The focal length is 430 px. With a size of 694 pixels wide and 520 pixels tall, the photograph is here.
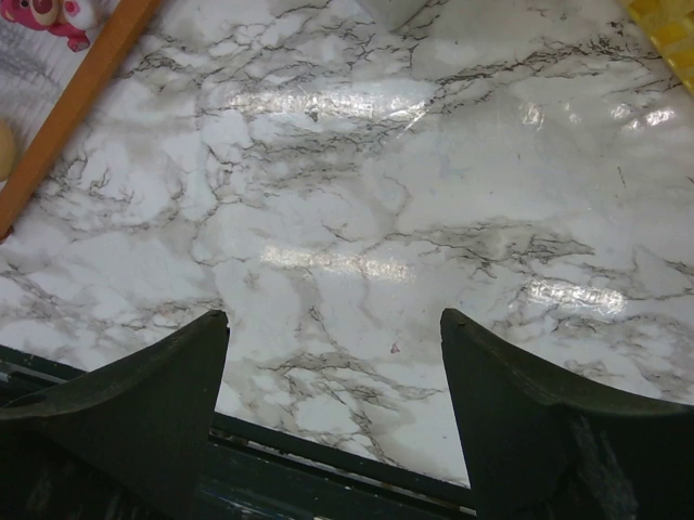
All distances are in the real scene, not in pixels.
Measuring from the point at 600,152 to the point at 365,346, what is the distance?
8.25 inches

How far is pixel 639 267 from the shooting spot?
0.264 meters

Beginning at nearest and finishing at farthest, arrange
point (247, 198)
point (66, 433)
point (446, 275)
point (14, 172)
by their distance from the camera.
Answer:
point (66, 433) < point (446, 275) < point (247, 198) < point (14, 172)

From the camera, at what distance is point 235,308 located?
368 millimetres

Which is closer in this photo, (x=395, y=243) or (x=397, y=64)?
(x=397, y=64)

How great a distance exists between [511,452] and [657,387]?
0.264 metres

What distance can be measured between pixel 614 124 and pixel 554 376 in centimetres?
22.7

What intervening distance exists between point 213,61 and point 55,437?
31.6 centimetres

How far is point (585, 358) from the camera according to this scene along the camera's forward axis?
0.289m

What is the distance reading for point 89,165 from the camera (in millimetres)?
377

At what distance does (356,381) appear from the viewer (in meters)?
0.349

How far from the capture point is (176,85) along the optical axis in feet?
1.086

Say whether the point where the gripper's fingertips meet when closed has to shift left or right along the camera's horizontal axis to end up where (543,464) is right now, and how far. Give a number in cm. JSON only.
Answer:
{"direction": "right", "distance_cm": 3.8}

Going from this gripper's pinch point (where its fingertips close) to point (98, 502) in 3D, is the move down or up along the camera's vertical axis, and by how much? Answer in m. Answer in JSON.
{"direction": "down", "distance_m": 0.022}

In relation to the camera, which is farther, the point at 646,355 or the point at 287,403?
the point at 287,403

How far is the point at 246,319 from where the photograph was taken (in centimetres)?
36.7

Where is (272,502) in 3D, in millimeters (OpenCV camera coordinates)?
(-76, 235, 413)

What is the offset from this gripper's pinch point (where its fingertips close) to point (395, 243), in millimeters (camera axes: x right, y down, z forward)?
(39, -33, 160)

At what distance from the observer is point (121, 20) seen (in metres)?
0.305

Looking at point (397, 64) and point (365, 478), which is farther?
point (365, 478)

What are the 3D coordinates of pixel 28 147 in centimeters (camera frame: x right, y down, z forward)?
(-27.8, -9.9, 36.4)

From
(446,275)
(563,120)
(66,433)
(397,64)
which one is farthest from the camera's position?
(446,275)

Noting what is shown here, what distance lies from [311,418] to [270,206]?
0.616ft

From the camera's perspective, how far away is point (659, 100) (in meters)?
0.240

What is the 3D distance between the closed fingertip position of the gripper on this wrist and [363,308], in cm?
18.3

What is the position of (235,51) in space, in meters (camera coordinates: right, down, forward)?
(-0.083, -0.154, 0.309)

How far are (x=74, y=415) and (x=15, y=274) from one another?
489mm
